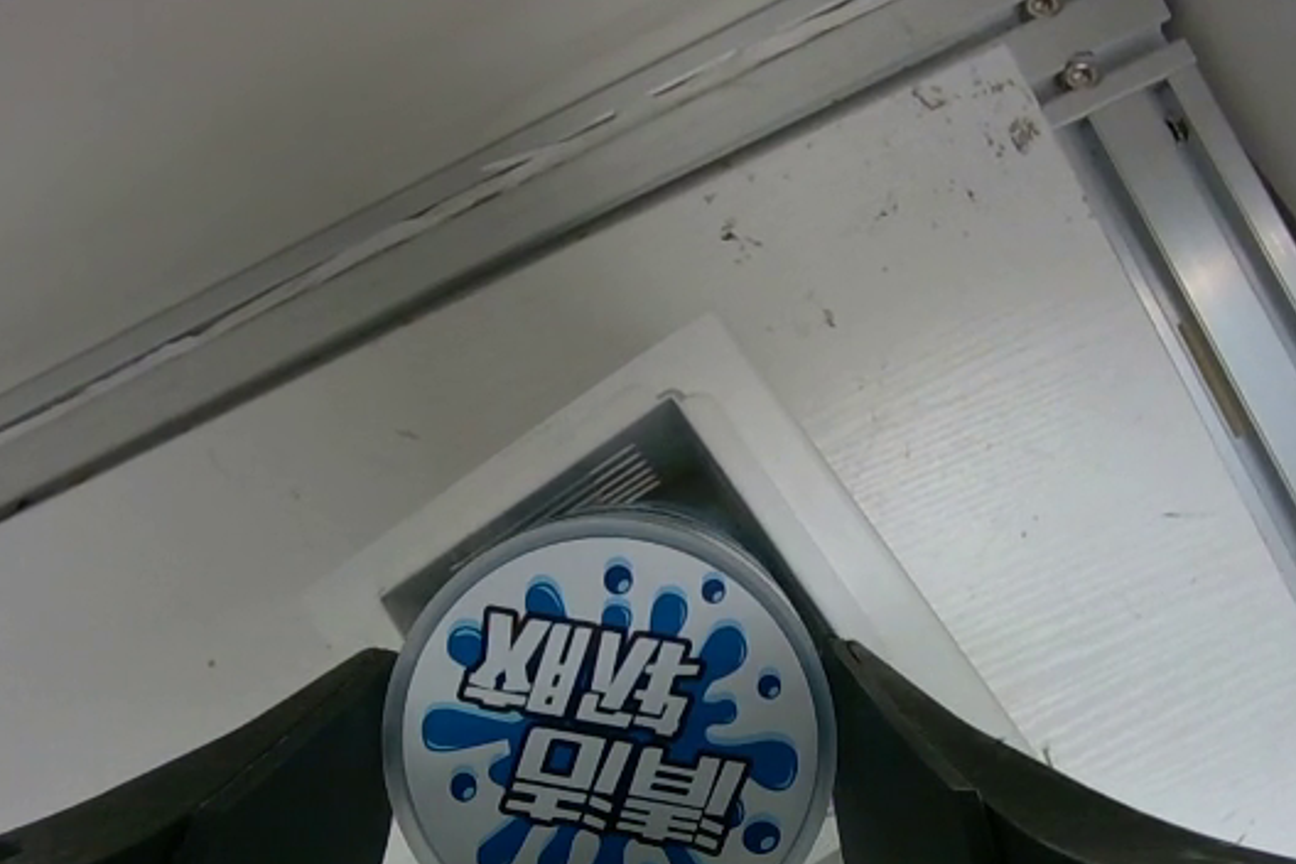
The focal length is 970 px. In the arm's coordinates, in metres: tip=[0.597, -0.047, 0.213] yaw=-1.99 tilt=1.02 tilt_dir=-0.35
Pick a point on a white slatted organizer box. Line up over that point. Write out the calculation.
White slatted organizer box: pixel (835, 555)
Where the gripper would land: (614, 665)
Gap right in the image ≈ 0.037 m
Gap up in the image ≈ 0.021 m
Image right, in the arm's axes = (cos(yaw), sin(yaw)) = (cos(-1.99), sin(-1.99)) = (-0.407, -0.913)
Image up, in the arm's axes = (-sin(yaw), cos(yaw)) = (0.913, -0.407)
Move = gap right × image right + gap up × image up = 0.037 × (-0.407, -0.913) + 0.021 × (0.913, -0.407) = (0.004, -0.042) m
Target = tip + move = (0.597, -0.047) + (0.004, -0.042) = (0.601, -0.089) m
Length of the move = √(0.004² + (-0.042)²) = 0.042 m
Lined up before the move (within 0.02 m)? 0.042 ≥ 0.02, so no
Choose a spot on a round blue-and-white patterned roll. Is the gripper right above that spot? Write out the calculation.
Round blue-and-white patterned roll: pixel (612, 752)
Where the gripper would land: (614, 665)
Gap right in the image ≈ 0.003 m
Gap up in the image ≈ -0.011 m
Image right, in the arm's axes = (cos(yaw), sin(yaw)) = (cos(-1.99), sin(-1.99)) = (-0.407, -0.913)
Image up, in the arm's axes = (-sin(yaw), cos(yaw)) = (0.913, -0.407)
Move = gap right × image right + gap up × image up = 0.003 × (-0.407, -0.913) + (-0.011) × (0.913, -0.407) = (-0.011, 0.002) m
Target = tip + move = (0.597, -0.047) + (-0.011, 0.002) = (0.586, -0.045) m
Length of the move = √((-0.011)² + 0.002²) = 0.011 m
Lined up (within 0.02 m)? 0.011 < 0.02, so yes
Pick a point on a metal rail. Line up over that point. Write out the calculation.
Metal rail: pixel (1233, 312)
Where the gripper would land: (614, 665)
Gap right in the image ≈ 0.182 m
Gap up in the image ≈ 0.115 m
Image right, in the arm's axes = (cos(yaw), sin(yaw)) = (cos(-1.99), sin(-1.99)) = (-0.407, -0.913)
Image up, in the arm's axes = (-sin(yaw), cos(yaw)) = (0.913, -0.407)
Move = gap right × image right + gap up × image up = 0.182 × (-0.407, -0.913) + 0.115 × (0.913, -0.407) = (0.031, -0.213) m
Target = tip + move = (0.597, -0.047) + (0.031, -0.213) = (0.628, -0.260) m
Length of the move = √(0.031² + (-0.213)²) = 0.215 m
Lined up before the move (within 0.02 m)? 0.215 ≥ 0.02, so no
